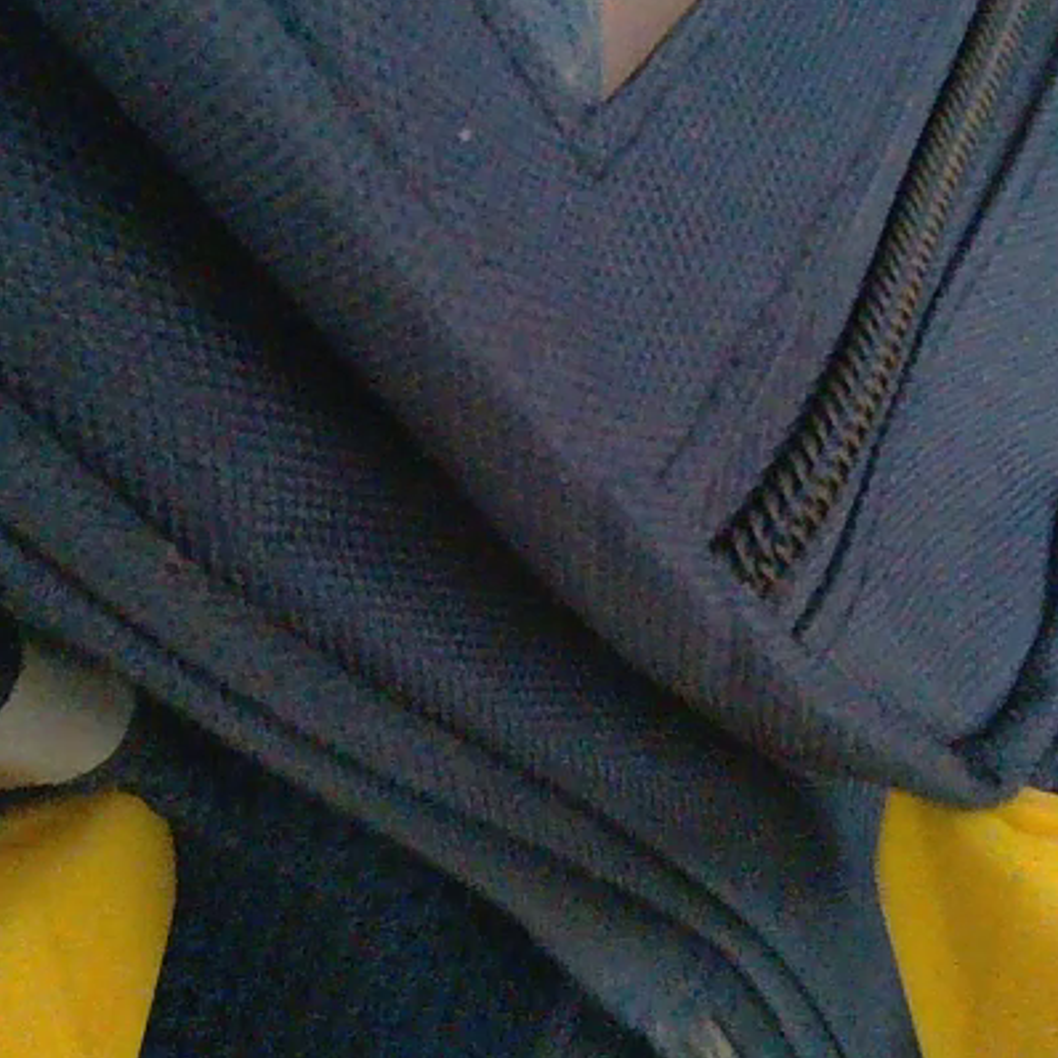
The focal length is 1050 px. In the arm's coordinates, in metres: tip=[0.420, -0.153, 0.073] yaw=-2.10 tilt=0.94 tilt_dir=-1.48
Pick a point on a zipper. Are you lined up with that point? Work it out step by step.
Zipper: pixel (769, 530)
Going straight down, the gripper lands at: (526, 823)
Offset right in the image ~ 0.018 m
Offset up in the image ~ 0.026 m
Image right, in the arm's axes = (cos(yaw), sin(yaw)) = (cos(-2.10), sin(-2.10)) = (-0.505, -0.863)
Image up, in the arm's axes = (-sin(yaw), cos(yaw)) = (0.863, -0.505)
Move = offset right * image right + offset up * image up = 0.018 * (-0.505, -0.863) + 0.026 * (0.863, -0.505) = (0.013, -0.029) m
Target = tip + move = (0.420, -0.153) + (0.013, -0.029) = (0.433, -0.182) m
Length of the move = sqrt(0.013**2 + (-0.029)**2) = 0.032 m
Lined up (within 0.02 m)? 0.032 >= 0.02, so no
